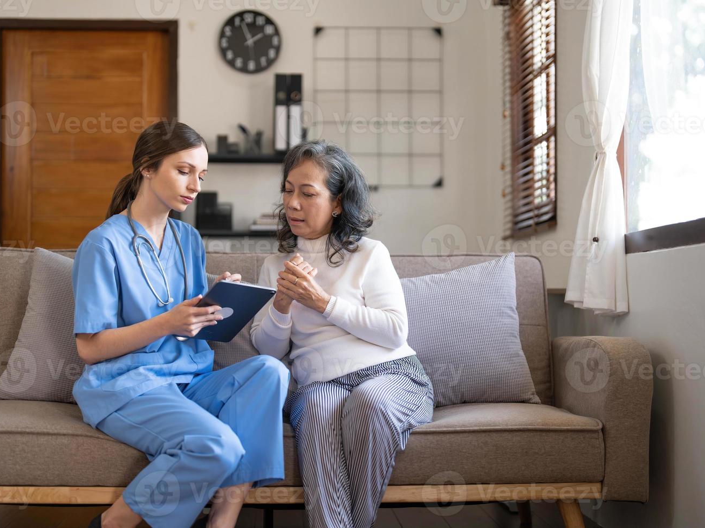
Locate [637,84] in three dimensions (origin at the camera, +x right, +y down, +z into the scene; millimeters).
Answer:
(881, -555, 2186)

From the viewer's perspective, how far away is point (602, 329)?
2310mm

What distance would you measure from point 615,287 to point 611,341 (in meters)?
0.39

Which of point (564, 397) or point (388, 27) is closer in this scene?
point (564, 397)

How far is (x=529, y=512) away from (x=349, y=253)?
38.8 inches

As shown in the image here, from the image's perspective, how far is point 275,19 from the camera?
13.2 ft

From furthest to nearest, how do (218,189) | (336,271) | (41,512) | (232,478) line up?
(218,189) → (41,512) → (336,271) → (232,478)

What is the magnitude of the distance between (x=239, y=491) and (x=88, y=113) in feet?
10.3

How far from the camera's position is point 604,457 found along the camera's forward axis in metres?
1.65

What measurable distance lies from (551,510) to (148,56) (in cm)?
325

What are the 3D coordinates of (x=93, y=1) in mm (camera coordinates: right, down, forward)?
(-1486, -1506, 3990)

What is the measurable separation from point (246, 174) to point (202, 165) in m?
2.28

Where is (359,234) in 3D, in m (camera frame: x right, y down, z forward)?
(0.02, -0.08, 1.94)

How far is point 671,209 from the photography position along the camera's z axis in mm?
1981

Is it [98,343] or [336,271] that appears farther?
[336,271]

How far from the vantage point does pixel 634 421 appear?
1.66m

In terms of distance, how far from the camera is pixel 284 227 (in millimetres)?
2028

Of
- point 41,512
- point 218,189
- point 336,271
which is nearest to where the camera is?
point 336,271

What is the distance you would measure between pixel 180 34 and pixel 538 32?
6.57 feet

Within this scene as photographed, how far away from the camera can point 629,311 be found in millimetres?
2091

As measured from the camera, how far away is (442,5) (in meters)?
4.08

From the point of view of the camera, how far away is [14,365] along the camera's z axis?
1880mm

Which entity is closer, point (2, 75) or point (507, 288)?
point (507, 288)
